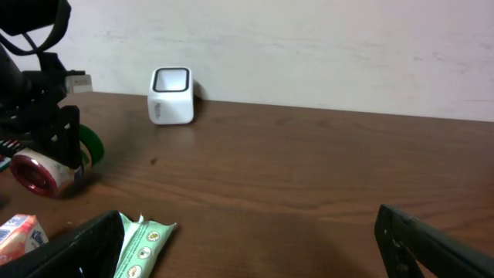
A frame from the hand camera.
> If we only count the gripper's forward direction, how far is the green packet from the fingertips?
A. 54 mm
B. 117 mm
B. 117 mm
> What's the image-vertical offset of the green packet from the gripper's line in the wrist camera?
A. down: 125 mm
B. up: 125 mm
A. down: 125 mm
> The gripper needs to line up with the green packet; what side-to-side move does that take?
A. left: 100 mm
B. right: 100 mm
A. left: 100 mm
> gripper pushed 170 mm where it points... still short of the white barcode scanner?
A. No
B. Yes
B. Yes
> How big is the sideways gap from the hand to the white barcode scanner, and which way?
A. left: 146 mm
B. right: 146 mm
A. left: 146 mm
